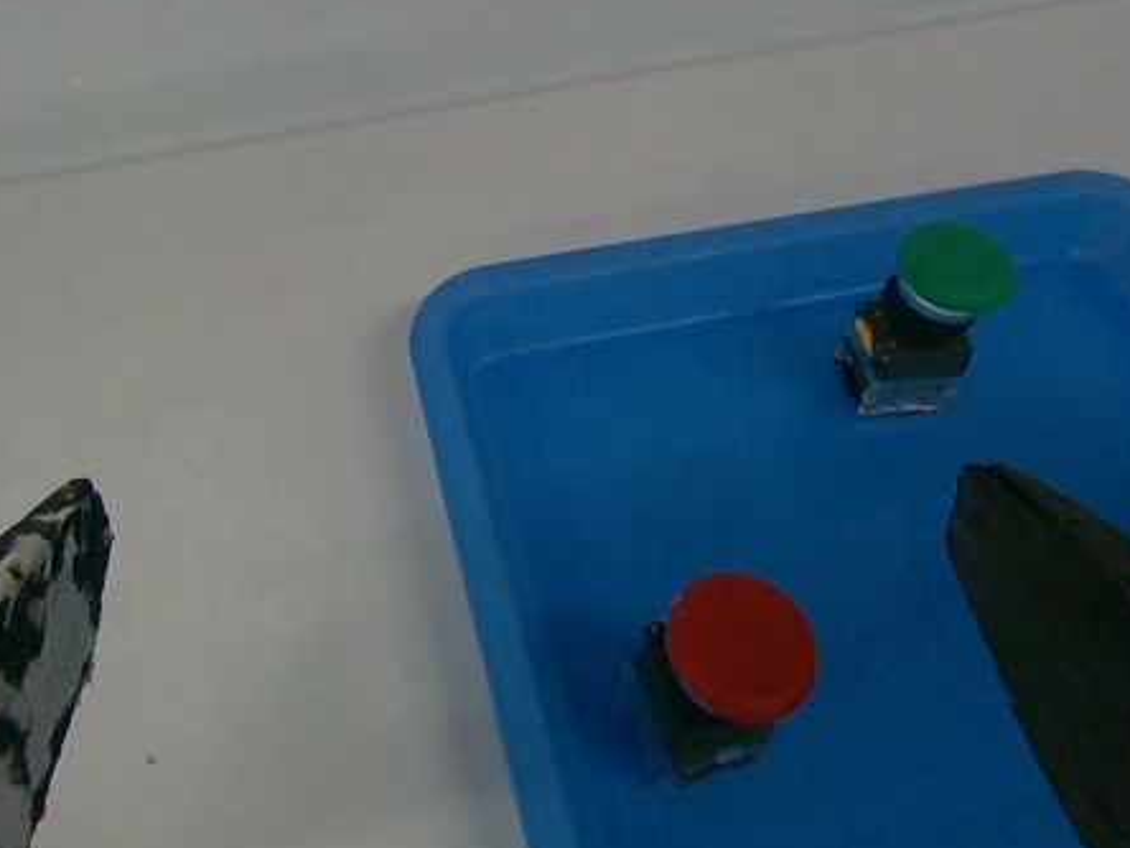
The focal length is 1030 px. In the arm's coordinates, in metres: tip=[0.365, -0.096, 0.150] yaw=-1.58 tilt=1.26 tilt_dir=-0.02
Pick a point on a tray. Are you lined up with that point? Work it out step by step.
Tray: pixel (632, 459)
Spot straight below the gripper: below the image
Gap right in the image ≈ 0.061 m
Gap up in the image ≈ 0.154 m
Image right, in the arm's axes = (cos(yaw), sin(yaw)) = (cos(-1.58), sin(-1.58)) = (-0.009, -1.000)
Image up, in the arm's axes = (-sin(yaw), cos(yaw)) = (1.000, -0.009)
Move = gap right × image right + gap up × image up = 0.061 × (-0.009, -1.000) + 0.154 × (1.000, -0.009) = (0.153, -0.062) m
New position = tip + move = (0.365, -0.096) + (0.153, -0.062) = (0.518, -0.158) m
Distance to move = √(0.153² + (-0.062)²) = 0.165 m
Lined up (within 0.02 m)? 0.165 ≥ 0.02, so no
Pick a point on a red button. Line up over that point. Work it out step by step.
Red button: pixel (739, 650)
Spot straight below the gripper: below the image
Gap right in the image ≈ 0.066 m
Gap up in the image ≈ 0.053 m
Image right, in the arm's axes = (cos(yaw), sin(yaw)) = (cos(-1.58), sin(-1.58)) = (-0.009, -1.000)
Image up, in the arm's axes = (-sin(yaw), cos(yaw)) = (1.000, -0.009)
Move = gap right × image right + gap up × image up = 0.066 × (-0.009, -1.000) + 0.053 × (1.000, -0.009) = (0.052, -0.066) m
New position = tip + move = (0.365, -0.096) + (0.052, -0.066) = (0.417, -0.162) m
Distance to move = √(0.052² + (-0.066)²) = 0.084 m
Already lined up (within 0.02 m)? 0.084 ≥ 0.02, so no
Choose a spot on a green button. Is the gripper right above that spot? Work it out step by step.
Green button: pixel (950, 273)
Spot straight below the gripper: below the image
Gap right in the image ≈ 0.162 m
Gap up in the image ≈ 0.180 m
Image right, in the arm's axes = (cos(yaw), sin(yaw)) = (cos(-1.58), sin(-1.58)) = (-0.009, -1.000)
Image up, in the arm's axes = (-sin(yaw), cos(yaw)) = (1.000, -0.009)
Move = gap right × image right + gap up × image up = 0.162 × (-0.009, -1.000) + 0.180 × (1.000, -0.009) = (0.179, -0.164) m
New position = tip + move = (0.365, -0.096) + (0.179, -0.164) = (0.544, -0.260) m
Distance to move = √(0.179² + (-0.164)²) = 0.243 m
Lined up (within 0.02 m)? 0.243 ≥ 0.02, so no
